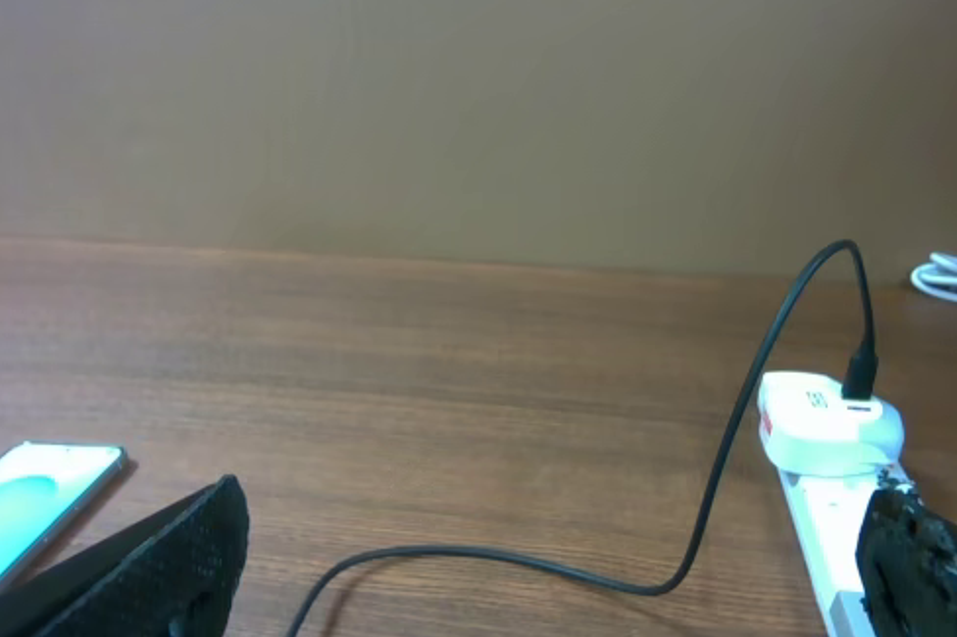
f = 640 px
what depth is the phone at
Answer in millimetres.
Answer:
324 mm.
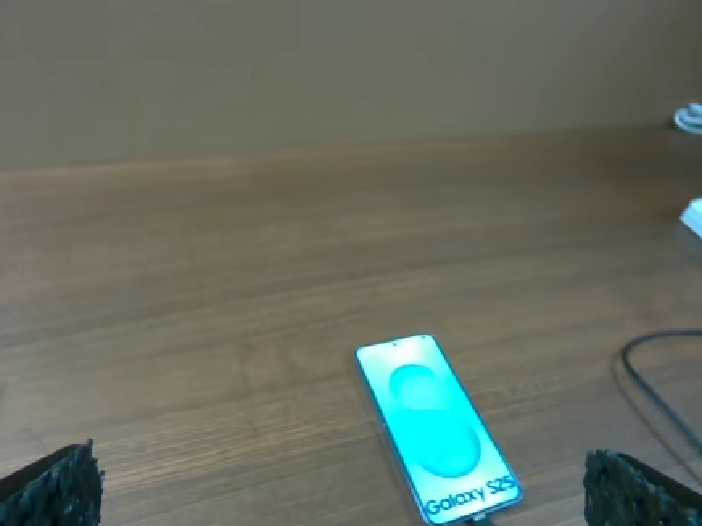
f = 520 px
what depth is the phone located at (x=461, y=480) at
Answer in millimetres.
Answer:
343 mm.
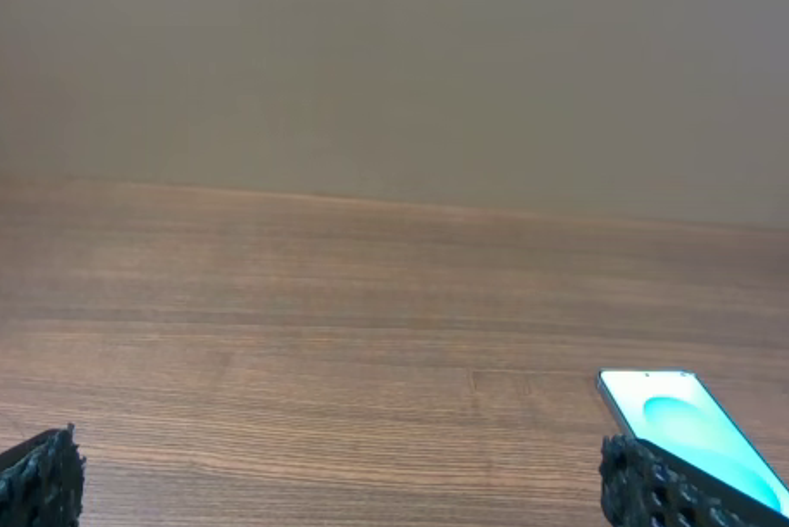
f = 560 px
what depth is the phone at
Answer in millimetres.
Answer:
349 mm.
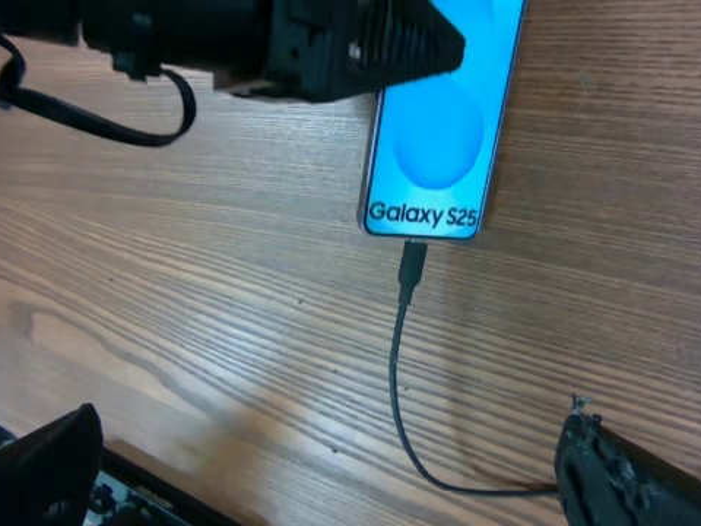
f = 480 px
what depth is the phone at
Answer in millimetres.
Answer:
227 mm.
